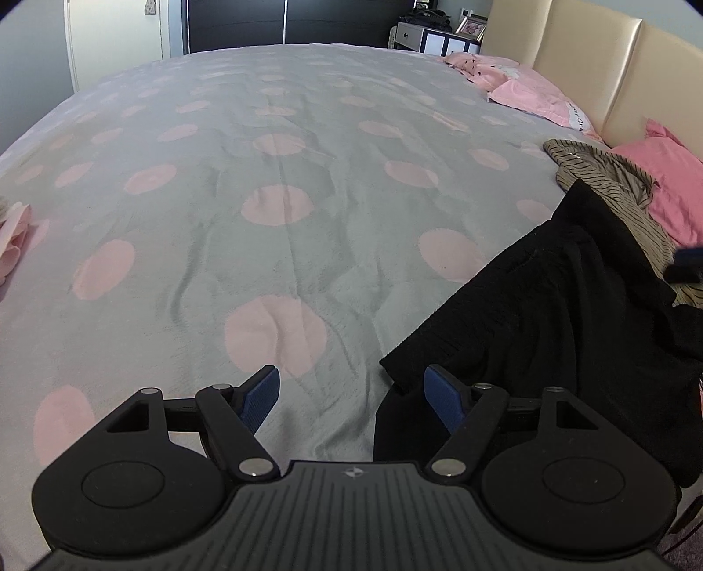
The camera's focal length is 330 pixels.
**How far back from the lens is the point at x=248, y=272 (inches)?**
9.8 inches.

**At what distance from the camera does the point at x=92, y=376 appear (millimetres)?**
172 millimetres.

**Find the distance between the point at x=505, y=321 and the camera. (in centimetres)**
21.3 centimetres.

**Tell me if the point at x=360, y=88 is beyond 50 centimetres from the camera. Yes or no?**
Yes.

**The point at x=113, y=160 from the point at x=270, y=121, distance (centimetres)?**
25.7 centimetres.

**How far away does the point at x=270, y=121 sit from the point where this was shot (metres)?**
0.458 metres.

